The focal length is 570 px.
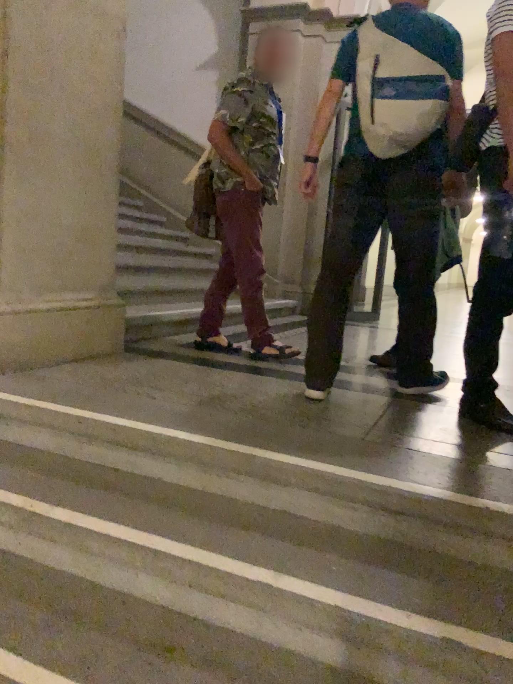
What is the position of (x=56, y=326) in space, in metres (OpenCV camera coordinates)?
(-0.86, -0.04, 2.47)

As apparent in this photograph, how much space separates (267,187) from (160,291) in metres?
1.37

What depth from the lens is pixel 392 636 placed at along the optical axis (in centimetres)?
113

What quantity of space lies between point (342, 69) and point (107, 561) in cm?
195

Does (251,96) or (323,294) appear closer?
(323,294)

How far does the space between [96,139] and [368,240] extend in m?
1.33

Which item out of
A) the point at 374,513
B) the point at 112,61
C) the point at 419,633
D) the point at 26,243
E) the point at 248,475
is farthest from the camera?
the point at 112,61

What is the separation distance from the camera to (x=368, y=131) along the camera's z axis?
7.02 feet

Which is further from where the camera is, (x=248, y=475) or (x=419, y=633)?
(x=248, y=475)

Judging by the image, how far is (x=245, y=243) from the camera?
3.09 metres

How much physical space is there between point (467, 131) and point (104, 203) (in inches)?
65.5

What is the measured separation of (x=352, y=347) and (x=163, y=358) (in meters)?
1.10

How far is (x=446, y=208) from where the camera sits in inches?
90.4

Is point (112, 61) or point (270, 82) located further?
point (270, 82)

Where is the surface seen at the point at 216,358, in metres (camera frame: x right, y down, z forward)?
(-0.20, 0.12, 2.95)

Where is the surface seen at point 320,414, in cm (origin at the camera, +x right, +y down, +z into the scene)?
(23, 28, 204)

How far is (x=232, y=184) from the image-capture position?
9.89ft

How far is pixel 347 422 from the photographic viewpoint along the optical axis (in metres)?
1.96

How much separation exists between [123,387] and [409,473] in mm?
1130

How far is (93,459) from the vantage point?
178 centimetres

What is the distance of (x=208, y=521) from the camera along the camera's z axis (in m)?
1.47

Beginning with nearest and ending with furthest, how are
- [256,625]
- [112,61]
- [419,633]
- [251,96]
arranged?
[419,633]
[256,625]
[112,61]
[251,96]

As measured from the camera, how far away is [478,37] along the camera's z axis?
7.29 ft
